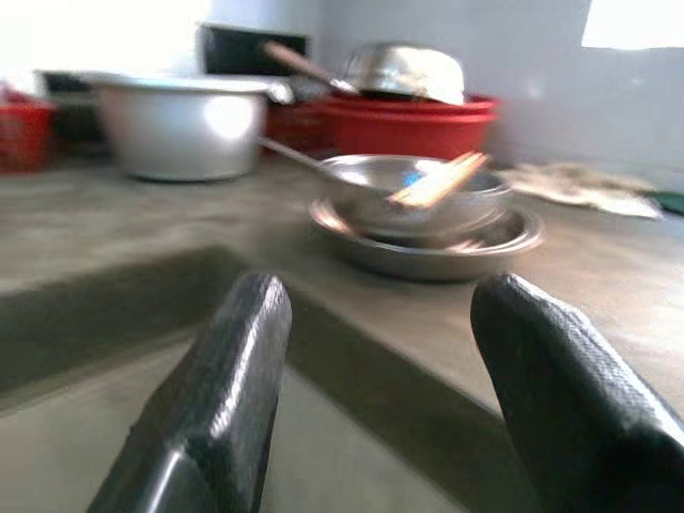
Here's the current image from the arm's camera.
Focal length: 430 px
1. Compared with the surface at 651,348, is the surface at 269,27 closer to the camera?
Nope
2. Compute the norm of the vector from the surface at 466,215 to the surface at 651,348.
0.136 m
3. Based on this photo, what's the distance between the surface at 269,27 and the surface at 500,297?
0.983 m
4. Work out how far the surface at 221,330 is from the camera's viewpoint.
0.071 m
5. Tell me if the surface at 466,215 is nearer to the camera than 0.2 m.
Nope
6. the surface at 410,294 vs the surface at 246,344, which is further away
The surface at 410,294
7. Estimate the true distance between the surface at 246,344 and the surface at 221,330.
0.006 m
